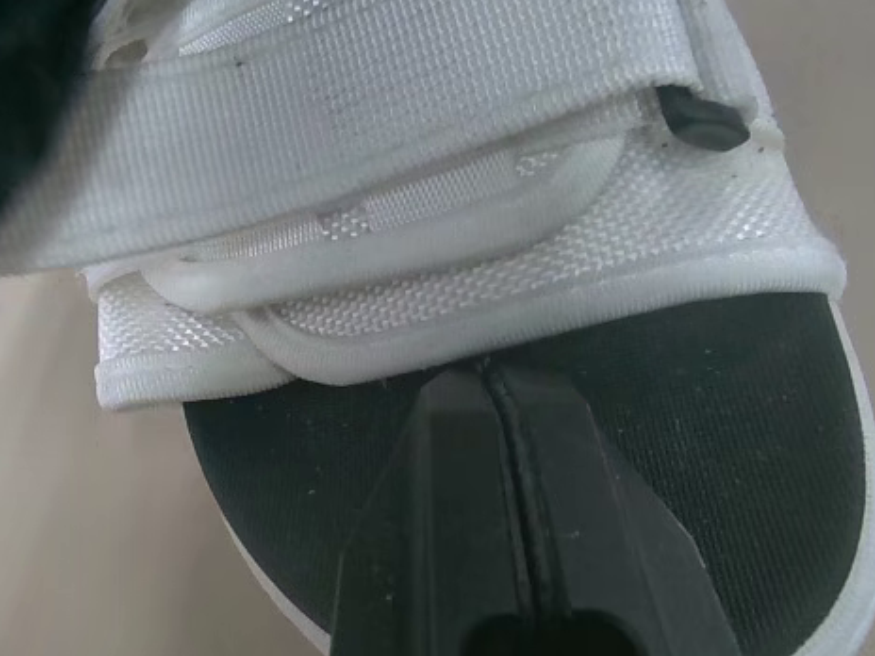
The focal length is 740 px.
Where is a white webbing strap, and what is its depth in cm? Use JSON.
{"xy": [544, 19], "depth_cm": 8.7}
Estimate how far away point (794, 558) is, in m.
0.09
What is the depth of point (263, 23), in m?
0.10
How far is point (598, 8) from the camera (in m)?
0.09
